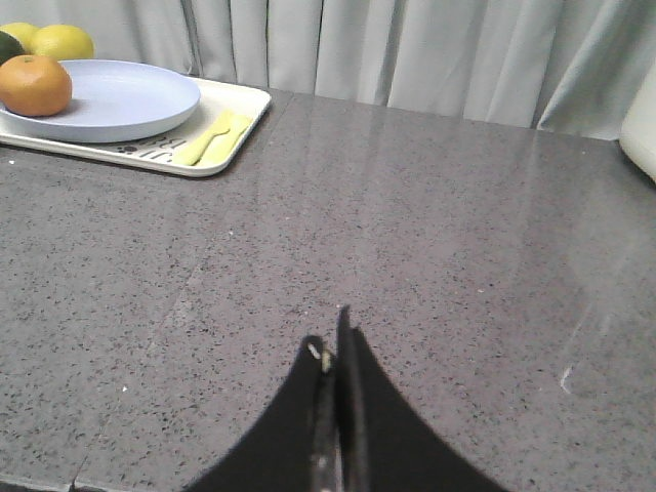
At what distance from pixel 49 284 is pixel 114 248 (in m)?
0.054

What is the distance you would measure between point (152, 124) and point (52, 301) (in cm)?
25.0

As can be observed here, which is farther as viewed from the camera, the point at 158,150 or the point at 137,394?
the point at 158,150

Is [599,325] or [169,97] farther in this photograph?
[169,97]

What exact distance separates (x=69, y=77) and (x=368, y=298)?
43.1cm

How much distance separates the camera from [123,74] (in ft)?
2.264

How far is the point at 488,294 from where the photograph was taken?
15.97 inches

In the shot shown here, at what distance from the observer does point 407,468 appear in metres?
0.065

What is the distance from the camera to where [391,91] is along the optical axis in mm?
753

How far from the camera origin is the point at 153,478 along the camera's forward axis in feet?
0.822

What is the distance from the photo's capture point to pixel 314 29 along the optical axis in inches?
28.41

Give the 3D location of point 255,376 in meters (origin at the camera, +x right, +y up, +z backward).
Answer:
(-0.042, -0.087, -0.309)

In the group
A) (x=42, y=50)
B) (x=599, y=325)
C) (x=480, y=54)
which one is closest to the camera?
(x=599, y=325)

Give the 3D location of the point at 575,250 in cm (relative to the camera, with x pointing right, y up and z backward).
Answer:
(23.6, -1.5, -47.9)

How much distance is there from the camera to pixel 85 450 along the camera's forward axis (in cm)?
25.8

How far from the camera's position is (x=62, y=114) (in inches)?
23.12

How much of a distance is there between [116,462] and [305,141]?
434 millimetres
